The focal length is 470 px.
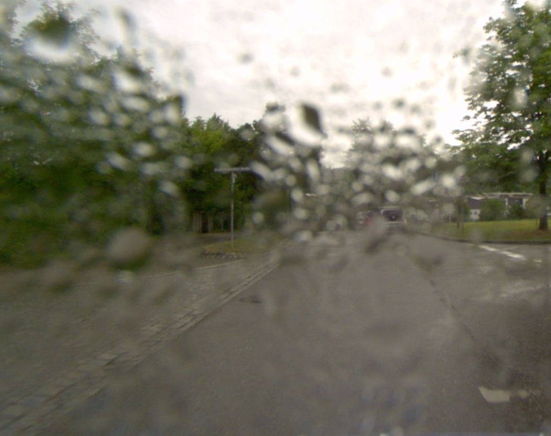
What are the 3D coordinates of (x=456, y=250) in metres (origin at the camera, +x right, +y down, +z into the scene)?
(5.86, 1.07, 14.26)

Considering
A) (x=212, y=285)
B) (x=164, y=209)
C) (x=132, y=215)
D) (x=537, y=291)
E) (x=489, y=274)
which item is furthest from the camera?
(x=164, y=209)

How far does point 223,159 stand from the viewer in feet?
89.8

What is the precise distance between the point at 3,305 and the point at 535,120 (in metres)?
17.3

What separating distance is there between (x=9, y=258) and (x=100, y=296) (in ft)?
25.5

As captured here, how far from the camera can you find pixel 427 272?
10.4m

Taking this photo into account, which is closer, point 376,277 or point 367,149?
point 376,277

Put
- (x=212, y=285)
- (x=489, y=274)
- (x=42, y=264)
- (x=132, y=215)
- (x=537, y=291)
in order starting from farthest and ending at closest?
1. (x=132, y=215)
2. (x=42, y=264)
3. (x=212, y=285)
4. (x=489, y=274)
5. (x=537, y=291)

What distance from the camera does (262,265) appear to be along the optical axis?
14037mm

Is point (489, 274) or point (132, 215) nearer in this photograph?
point (489, 274)

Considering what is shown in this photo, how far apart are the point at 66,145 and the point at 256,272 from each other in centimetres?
960

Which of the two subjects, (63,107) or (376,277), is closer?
(376,277)

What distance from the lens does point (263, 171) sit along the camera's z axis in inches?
920

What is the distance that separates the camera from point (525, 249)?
43.6ft

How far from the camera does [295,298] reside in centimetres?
843

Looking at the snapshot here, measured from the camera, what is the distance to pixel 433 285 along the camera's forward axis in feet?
28.2

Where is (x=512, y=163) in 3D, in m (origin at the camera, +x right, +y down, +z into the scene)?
(9.14, -2.07, 16.50)

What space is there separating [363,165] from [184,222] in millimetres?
19782

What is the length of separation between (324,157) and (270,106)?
4.03 m

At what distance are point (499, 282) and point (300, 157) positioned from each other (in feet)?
53.8

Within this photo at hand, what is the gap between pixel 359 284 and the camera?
939 cm

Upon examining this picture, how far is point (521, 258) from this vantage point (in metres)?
11.4

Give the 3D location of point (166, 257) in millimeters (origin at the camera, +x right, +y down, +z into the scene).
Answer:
(-3456, 1309, 17628)
